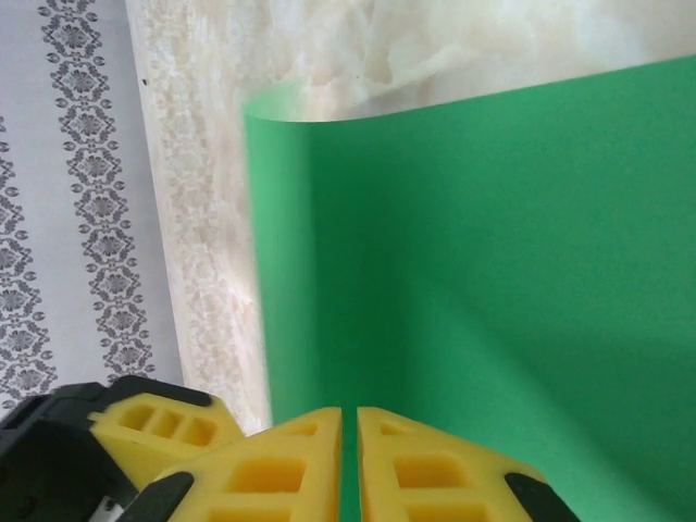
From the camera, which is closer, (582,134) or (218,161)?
(582,134)

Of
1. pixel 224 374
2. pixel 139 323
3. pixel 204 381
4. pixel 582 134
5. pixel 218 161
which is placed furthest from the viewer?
pixel 139 323

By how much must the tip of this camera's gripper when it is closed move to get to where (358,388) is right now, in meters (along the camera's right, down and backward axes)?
(0.003, 0.014, -0.079)

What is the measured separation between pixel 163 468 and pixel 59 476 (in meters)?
0.04

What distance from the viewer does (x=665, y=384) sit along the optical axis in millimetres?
73

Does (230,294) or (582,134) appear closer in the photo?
(582,134)

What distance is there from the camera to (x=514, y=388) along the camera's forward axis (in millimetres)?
102

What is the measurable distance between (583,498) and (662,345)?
40mm

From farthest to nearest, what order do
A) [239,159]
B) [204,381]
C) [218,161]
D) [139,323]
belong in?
1. [139,323]
2. [204,381]
3. [218,161]
4. [239,159]

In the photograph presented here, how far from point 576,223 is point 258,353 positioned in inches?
9.22

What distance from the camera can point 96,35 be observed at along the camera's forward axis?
1.936 ft

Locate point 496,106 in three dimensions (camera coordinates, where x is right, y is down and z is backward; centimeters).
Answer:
(3.3, -3.5, -9.4)

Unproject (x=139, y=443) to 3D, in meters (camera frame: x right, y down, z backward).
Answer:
(-0.064, 0.055, -0.130)

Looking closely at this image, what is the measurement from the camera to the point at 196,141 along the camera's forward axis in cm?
33.8

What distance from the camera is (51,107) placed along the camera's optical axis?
1.895 ft

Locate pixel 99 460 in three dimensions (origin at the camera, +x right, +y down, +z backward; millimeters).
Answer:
(-79, 62, -135)

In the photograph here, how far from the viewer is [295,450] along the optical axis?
70 millimetres

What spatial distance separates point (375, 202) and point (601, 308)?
75 mm

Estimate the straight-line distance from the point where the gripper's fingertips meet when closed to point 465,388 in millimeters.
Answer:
40

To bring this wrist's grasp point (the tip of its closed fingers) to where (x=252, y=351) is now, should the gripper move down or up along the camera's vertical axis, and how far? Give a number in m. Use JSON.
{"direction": "down", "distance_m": 0.024}

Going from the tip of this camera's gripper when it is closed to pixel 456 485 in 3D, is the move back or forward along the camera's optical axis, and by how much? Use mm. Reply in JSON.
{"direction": "back", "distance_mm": 24}

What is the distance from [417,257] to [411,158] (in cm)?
2.8

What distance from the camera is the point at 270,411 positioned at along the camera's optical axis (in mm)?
280

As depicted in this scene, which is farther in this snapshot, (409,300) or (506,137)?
(409,300)

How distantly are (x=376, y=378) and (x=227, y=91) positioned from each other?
0.625ft

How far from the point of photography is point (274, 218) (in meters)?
0.22

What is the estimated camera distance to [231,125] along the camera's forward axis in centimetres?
25.6
